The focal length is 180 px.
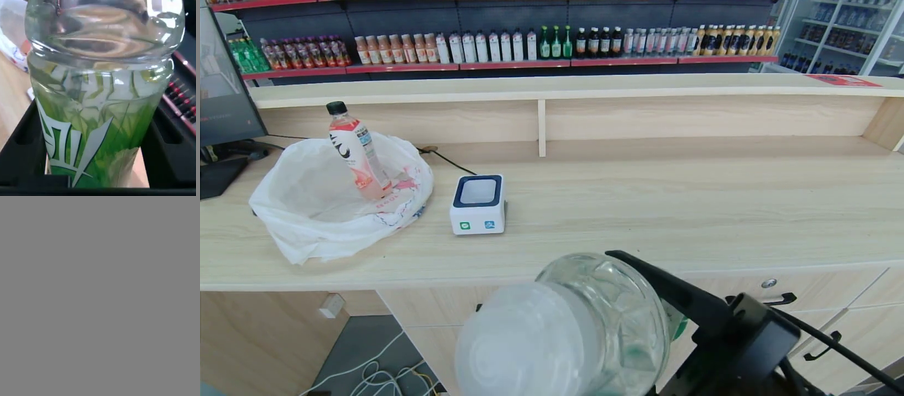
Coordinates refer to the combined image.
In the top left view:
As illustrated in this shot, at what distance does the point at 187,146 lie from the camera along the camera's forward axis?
0.083 m

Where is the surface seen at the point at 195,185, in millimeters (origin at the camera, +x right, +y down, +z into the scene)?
(35, 31, 68)

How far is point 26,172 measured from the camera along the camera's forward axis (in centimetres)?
6.6

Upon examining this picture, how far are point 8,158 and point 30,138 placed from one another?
0.017m

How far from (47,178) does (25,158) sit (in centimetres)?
1.7

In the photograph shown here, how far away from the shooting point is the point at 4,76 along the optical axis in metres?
0.434

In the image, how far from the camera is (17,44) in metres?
0.623

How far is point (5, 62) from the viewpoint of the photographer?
47.8 centimetres

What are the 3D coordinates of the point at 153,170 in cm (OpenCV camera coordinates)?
(2.6, 3.4, 8.9)

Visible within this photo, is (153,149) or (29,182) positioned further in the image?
(153,149)

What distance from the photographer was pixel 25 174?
6.4 centimetres

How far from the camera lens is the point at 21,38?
0.654 metres

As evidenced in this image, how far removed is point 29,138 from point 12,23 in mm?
673

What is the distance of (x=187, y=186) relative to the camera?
69 mm
